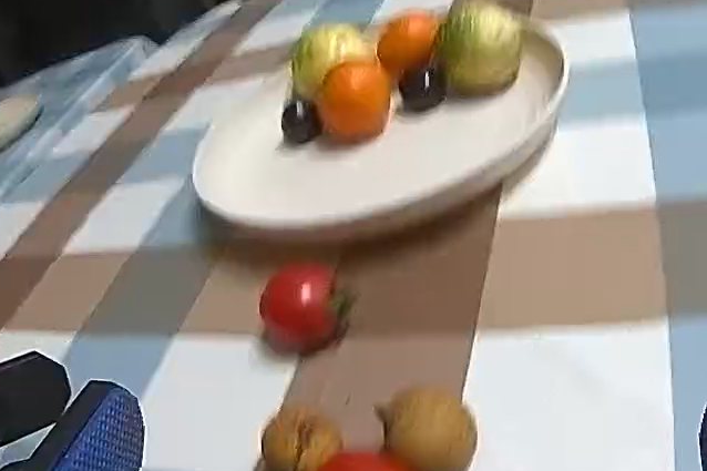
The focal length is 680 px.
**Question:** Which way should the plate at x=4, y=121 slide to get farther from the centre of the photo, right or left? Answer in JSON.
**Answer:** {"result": "left"}

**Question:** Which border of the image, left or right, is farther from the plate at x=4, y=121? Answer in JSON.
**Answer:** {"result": "right"}

